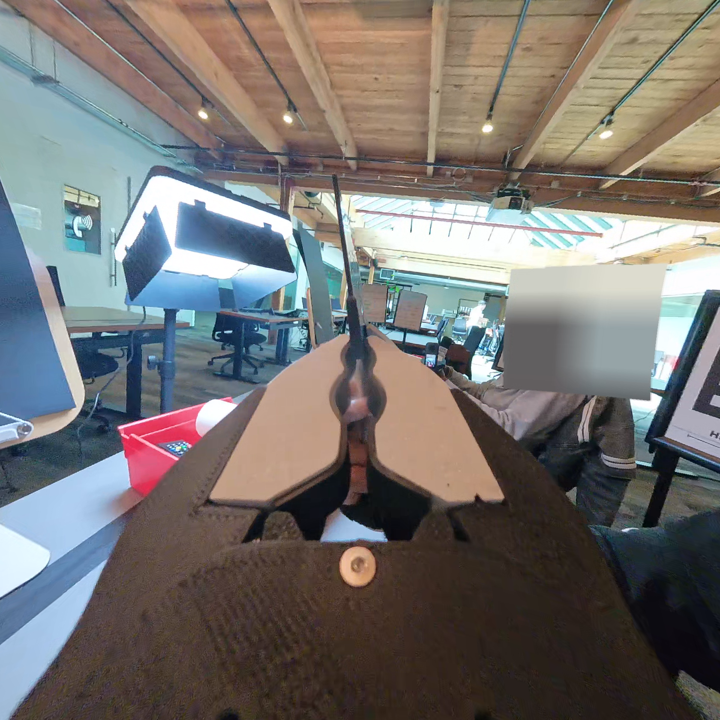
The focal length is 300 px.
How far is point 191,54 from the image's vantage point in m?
2.99

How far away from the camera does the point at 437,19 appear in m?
2.24

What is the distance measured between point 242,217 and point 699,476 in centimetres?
406.1

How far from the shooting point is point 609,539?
0.34 m

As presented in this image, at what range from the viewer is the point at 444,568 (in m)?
0.05

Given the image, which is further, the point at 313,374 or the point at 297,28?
the point at 297,28

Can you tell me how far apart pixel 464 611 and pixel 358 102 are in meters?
4.83

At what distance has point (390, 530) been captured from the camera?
0.704ft

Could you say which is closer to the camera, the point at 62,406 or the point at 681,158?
the point at 62,406

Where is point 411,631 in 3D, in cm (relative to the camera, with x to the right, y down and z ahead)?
(0.7, 3.9, 4.3)

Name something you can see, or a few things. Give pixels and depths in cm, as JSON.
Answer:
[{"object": "glowing softbox", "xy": [206, 237], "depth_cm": 40.3}]

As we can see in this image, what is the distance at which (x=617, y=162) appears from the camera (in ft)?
12.84

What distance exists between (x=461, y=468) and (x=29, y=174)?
558.5 centimetres

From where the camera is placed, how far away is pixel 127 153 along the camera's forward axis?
4.45 metres

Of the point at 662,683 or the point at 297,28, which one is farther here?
the point at 297,28

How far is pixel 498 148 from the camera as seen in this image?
4157 mm

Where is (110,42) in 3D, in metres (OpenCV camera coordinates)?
(-2.776, -3.521, 3.355)

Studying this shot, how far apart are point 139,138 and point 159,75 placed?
90.7cm
